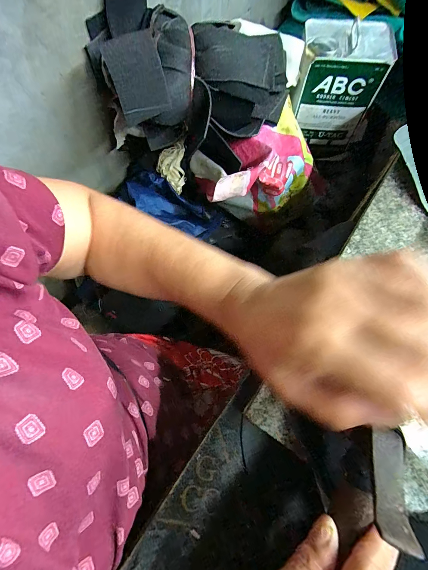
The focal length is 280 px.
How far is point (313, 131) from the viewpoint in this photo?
61.3 centimetres

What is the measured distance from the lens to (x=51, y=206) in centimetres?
19.9

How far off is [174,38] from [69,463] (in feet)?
1.706

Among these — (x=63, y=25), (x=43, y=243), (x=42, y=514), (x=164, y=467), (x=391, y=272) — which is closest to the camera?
(x=391, y=272)

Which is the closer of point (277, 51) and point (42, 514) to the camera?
point (42, 514)

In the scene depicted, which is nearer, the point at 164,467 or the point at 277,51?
the point at 164,467

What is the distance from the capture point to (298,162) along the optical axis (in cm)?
47.5

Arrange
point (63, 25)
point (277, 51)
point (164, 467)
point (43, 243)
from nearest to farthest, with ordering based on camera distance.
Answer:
point (43, 243), point (164, 467), point (63, 25), point (277, 51)

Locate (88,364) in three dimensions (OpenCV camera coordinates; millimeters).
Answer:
(-87, 55, 196)

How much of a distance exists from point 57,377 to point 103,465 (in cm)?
7.8

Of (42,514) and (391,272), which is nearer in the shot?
(391,272)

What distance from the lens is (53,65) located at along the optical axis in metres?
0.407

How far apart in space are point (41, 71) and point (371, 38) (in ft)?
1.801

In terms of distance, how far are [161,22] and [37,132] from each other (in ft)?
0.812

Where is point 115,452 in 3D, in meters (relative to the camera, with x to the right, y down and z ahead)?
(-0.071, 0.121, 0.205)

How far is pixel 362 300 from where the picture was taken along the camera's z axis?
0.133m

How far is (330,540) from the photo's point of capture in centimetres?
17.5

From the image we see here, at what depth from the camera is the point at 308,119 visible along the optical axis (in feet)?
1.925

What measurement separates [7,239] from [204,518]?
0.261 meters

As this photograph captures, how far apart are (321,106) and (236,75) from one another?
241 millimetres

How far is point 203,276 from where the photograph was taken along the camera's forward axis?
0.213m

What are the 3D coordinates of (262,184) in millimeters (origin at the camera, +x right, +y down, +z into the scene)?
(76, -158, 443)

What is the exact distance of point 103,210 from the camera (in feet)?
0.875
